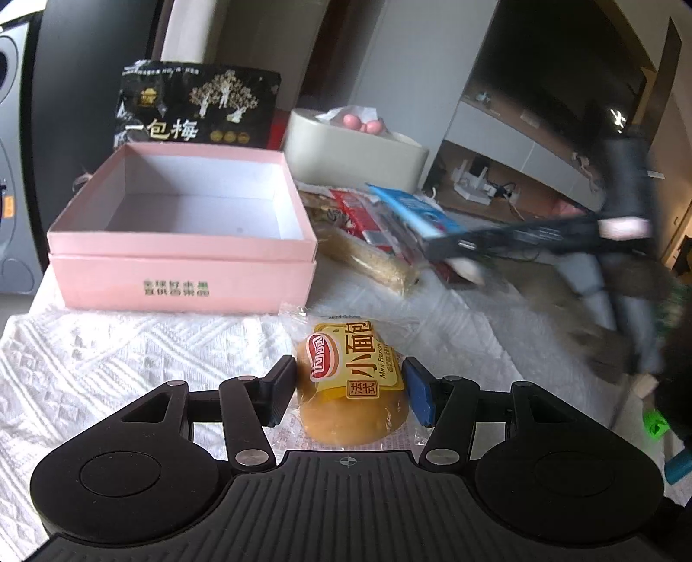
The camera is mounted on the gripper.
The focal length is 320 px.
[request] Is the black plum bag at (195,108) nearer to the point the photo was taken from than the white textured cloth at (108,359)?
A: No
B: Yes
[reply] A
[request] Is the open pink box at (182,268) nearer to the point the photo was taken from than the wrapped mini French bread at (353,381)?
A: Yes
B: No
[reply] B
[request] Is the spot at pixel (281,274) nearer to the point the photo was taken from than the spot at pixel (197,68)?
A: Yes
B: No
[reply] A
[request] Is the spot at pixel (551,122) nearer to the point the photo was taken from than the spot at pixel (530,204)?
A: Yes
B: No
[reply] A
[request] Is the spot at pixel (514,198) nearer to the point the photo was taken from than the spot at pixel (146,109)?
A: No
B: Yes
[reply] A
